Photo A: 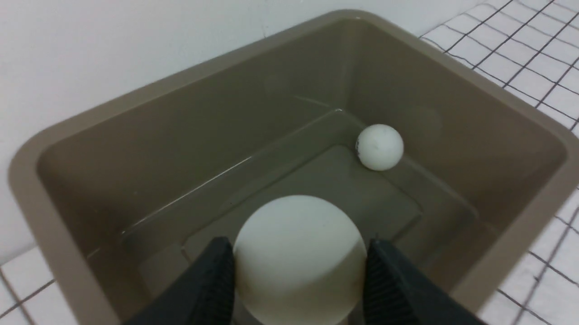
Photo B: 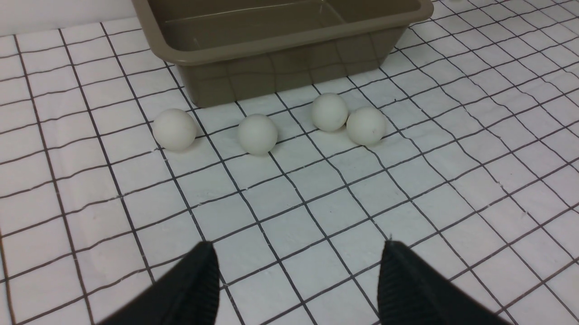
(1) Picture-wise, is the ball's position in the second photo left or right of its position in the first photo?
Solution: left
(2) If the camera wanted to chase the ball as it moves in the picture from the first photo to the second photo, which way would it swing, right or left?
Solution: left
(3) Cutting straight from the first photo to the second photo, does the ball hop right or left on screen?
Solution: left
